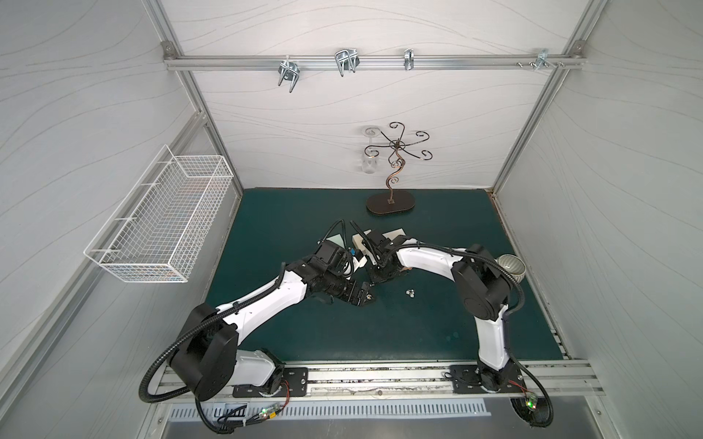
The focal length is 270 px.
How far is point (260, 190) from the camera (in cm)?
125.4
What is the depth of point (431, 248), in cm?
64.0
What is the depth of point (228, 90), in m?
0.908
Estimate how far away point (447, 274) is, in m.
0.566
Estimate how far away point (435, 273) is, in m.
0.631
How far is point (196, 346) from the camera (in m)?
0.450
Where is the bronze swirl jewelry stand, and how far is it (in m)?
(398, 155), 0.988 m
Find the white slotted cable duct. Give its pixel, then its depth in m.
(468, 408), 0.717 m
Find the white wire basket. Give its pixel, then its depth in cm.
(189, 201), 76.0 cm
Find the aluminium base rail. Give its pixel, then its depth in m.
(531, 378), 0.726 m
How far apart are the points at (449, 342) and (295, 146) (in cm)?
91.0
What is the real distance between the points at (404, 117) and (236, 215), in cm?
79.5
